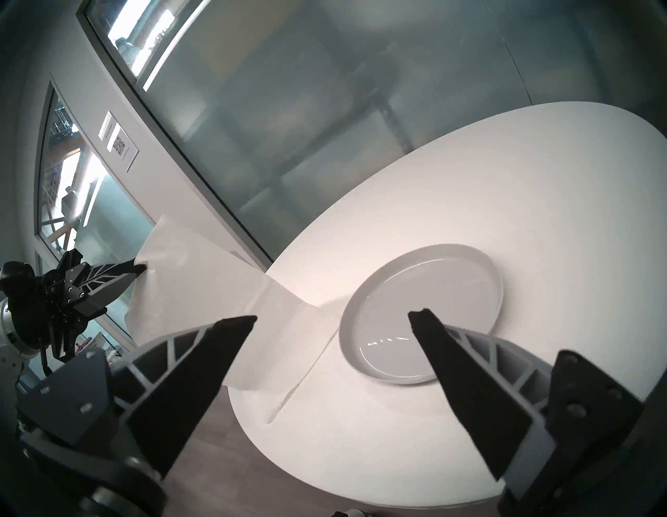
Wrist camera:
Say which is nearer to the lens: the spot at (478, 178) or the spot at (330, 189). spot at (478, 178)
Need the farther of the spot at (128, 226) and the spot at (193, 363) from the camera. spot at (128, 226)
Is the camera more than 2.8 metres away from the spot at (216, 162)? nope
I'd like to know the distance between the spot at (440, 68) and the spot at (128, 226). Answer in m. 2.206
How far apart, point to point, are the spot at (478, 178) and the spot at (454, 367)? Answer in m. 0.441
